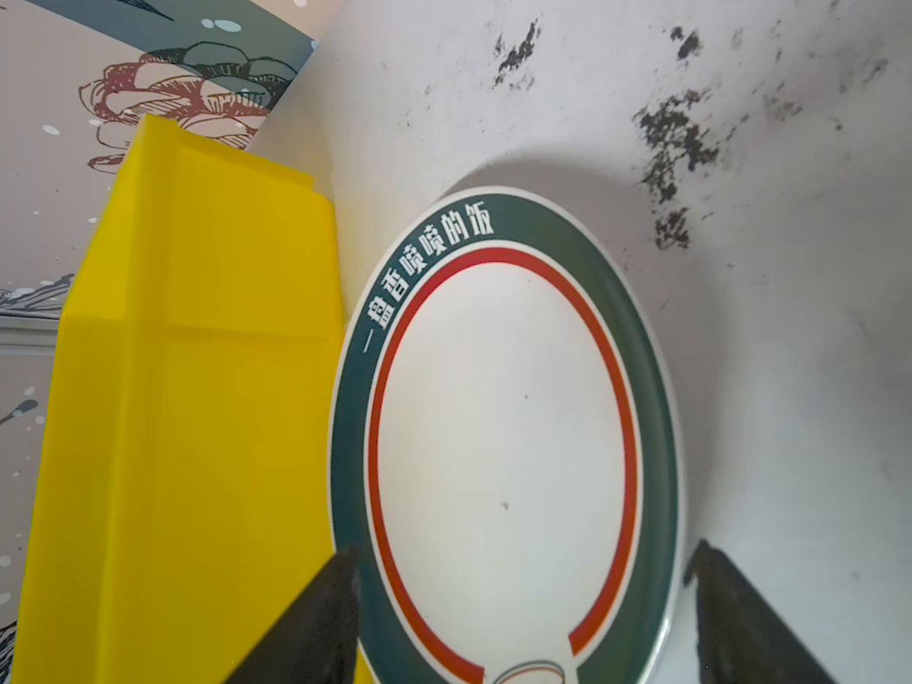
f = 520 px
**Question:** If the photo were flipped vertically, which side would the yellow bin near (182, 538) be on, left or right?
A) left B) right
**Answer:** A

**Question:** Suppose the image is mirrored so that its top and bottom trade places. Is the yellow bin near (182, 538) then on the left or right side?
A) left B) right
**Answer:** A

